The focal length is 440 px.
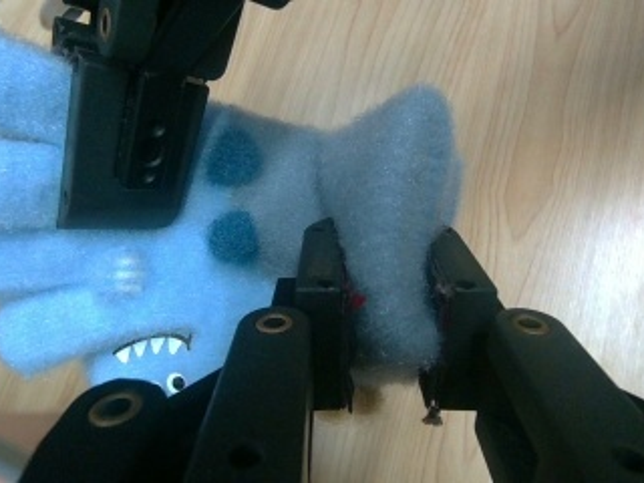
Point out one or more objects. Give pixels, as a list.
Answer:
- glove [212,232]

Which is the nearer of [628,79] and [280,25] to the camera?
[628,79]

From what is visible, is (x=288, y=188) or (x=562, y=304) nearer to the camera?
(x=288, y=188)

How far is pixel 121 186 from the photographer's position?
10.5 centimetres

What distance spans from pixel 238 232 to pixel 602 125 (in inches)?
8.42

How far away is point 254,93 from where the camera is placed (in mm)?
294

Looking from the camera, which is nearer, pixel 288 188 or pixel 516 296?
pixel 288 188

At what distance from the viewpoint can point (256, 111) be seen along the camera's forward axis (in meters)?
0.287

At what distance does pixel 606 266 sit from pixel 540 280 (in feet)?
0.101

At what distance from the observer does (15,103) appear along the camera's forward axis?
0.101 metres

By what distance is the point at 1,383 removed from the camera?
0.277 metres

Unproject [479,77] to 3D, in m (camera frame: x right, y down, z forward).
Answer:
(0.093, -0.096, 0.252)

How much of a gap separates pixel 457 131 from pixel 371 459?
0.588 feet

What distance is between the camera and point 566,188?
0.220 metres

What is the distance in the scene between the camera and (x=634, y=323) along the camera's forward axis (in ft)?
0.633

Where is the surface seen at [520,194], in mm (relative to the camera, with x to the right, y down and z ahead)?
(104, -25, 225)

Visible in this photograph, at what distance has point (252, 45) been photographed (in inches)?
12.12

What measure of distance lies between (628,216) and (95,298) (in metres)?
0.231
